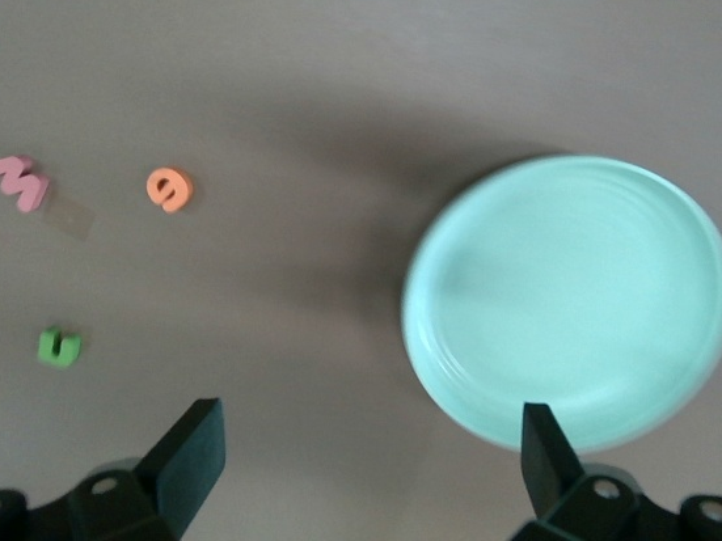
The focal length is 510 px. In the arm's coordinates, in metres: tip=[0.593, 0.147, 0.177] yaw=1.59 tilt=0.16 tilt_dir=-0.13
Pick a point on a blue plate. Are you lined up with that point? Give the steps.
Blue plate: at (569, 286)
Where the gripper would land: (397, 250)
Error right in the picture ≈ 0.112 m
Error up in the picture ≈ -0.025 m
Picture right, in the arm's axes = (cos(yaw), sin(yaw)) = (cos(1.59), sin(1.59)) = (-0.019, 1.000)
Picture up, in the arm's axes = (-sin(yaw), cos(yaw)) = (-1.000, -0.019)
Move = error right × picture right + error up × picture up = 0.112 × (-0.019, 1.000) + (-0.025) × (-1.000, -0.019) = (0.023, 0.112) m
Target = tip + move = (0.593, 0.147) + (0.023, 0.112) = (0.616, 0.259) m
Length of the move = √(0.023² + 0.112²) = 0.114 m
Lined up (within 0.02 m)? 0.114 ≥ 0.02, so no
